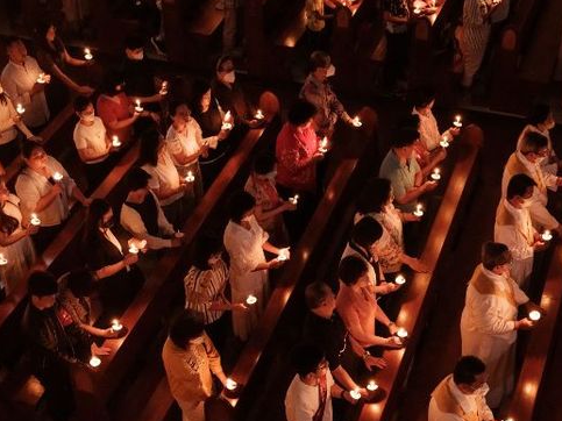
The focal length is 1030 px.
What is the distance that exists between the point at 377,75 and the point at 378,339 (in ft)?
12.5

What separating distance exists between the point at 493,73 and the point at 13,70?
419cm

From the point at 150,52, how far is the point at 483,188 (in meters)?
3.69

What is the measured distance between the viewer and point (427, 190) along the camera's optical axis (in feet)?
25.3

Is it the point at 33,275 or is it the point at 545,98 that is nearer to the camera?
the point at 33,275

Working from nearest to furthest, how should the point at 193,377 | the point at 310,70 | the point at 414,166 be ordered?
the point at 193,377 → the point at 414,166 → the point at 310,70

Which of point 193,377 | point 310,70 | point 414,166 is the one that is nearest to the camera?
point 193,377

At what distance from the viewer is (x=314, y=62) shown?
8046 mm

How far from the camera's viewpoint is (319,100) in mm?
8062

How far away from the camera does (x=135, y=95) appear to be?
8791 millimetres

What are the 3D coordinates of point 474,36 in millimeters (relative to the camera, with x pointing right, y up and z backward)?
(1724, 1551, -9205)

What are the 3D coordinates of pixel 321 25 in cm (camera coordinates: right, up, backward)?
(38, 174, -972)

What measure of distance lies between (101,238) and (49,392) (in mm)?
1061

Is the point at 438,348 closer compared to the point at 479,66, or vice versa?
the point at 438,348

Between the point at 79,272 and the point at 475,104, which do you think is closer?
the point at 79,272

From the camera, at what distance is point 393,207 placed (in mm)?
7042

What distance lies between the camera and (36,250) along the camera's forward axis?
781cm

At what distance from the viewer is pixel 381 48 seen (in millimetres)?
9528

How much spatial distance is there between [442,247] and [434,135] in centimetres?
107

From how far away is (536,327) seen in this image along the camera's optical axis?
6538 mm

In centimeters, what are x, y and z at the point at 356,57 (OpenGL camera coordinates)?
(70, 140, -948)

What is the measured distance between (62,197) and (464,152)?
3116mm

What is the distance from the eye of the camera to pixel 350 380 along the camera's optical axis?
6.03m
